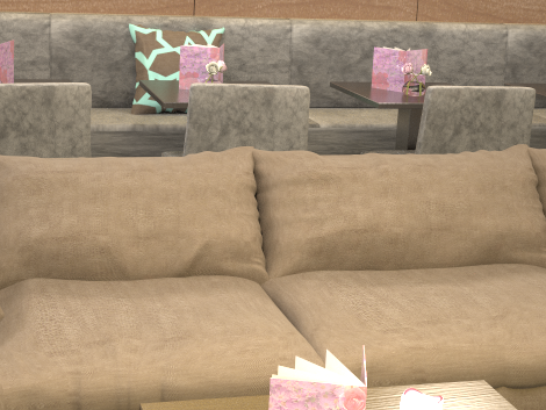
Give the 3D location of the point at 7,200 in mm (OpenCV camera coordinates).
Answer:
(-618, -11, 2372)

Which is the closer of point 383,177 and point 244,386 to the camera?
point 244,386

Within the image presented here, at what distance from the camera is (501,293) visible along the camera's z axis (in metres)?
2.51

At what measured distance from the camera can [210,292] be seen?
2413 millimetres

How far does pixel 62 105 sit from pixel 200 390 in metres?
1.25

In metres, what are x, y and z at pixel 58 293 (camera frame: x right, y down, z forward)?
(-0.48, 0.20, 2.31)

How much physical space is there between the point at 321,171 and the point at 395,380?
2.08ft

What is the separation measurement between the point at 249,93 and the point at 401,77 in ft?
3.07

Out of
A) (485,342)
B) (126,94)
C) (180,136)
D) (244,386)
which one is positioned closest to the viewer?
(244,386)

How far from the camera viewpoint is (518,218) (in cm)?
272

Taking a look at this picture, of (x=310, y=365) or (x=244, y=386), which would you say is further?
(x=244, y=386)

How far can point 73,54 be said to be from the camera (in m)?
4.24

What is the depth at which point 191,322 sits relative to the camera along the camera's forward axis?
7.28 ft

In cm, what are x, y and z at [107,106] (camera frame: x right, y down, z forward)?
(-71, -42, 434)

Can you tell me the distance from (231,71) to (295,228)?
6.62ft

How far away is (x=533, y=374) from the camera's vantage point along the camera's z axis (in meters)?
2.25

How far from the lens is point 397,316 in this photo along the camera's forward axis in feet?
7.60

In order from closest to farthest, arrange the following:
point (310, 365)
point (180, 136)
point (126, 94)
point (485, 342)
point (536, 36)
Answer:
point (310, 365) < point (485, 342) < point (180, 136) < point (126, 94) < point (536, 36)

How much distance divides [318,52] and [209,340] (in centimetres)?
263

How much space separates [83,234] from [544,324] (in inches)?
41.7

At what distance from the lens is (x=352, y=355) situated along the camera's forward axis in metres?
2.13

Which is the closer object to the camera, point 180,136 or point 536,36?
point 180,136

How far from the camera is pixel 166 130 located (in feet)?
13.2
